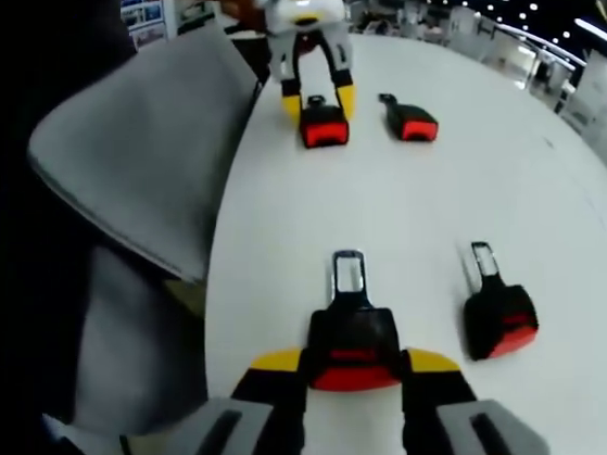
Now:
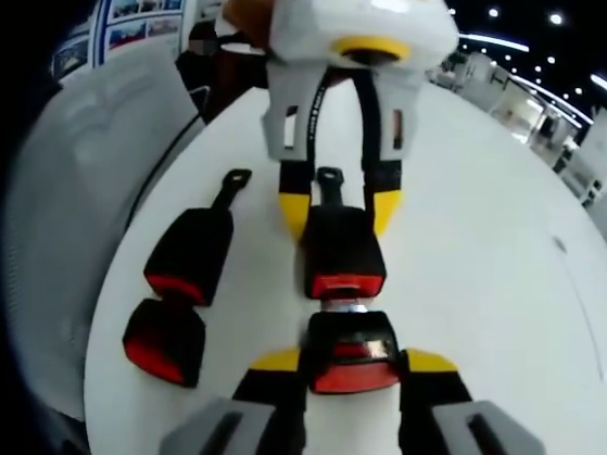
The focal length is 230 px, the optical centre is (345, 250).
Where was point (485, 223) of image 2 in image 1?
[487, 123]
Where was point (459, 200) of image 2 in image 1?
[467, 111]
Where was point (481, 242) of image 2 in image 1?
[487, 131]
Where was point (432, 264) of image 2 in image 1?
[460, 136]
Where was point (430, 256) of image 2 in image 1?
[457, 133]
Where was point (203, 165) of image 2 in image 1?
hidden
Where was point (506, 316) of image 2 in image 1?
[514, 165]
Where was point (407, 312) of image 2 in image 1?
[454, 152]
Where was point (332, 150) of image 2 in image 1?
[375, 88]
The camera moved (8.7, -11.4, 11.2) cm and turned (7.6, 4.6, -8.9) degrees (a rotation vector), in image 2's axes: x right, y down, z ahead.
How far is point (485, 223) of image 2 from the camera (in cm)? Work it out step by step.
In image 1: (487, 123)
Lens distortion: too large to triangulate
Depth ≈ 25.6 cm
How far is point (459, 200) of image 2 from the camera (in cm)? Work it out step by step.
In image 1: (467, 111)
Lens distortion: too large to triangulate
Depth ≈ 27.3 cm
